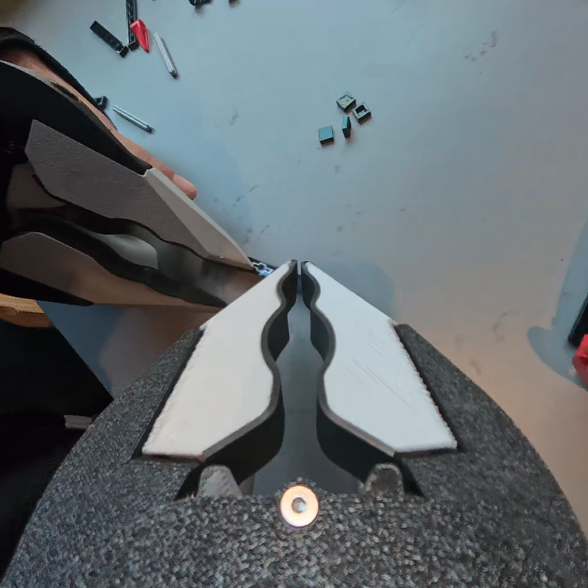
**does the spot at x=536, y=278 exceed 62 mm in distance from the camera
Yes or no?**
yes

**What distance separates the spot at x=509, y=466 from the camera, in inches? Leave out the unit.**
2.4

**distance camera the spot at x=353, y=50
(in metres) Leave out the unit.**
0.187

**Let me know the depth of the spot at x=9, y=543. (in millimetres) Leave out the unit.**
152

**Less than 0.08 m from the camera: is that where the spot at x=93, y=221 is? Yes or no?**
no

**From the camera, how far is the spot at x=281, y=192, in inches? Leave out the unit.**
7.4

